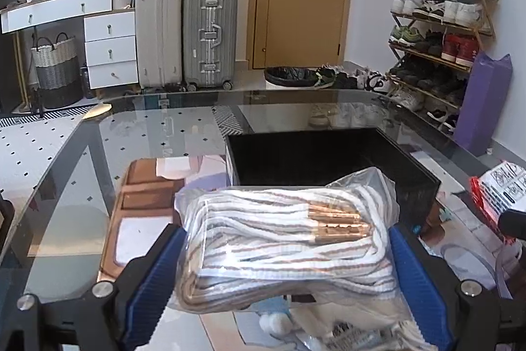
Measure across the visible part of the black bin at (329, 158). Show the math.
Actual size ≈ 20.3 cm
Opposite edges: (230, 136), (437, 191)
Apparent size = √((437 - 230)² + (191 - 136)²) = 214 px
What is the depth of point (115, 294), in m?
0.066
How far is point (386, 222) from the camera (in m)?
0.115
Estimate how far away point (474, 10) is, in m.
1.217
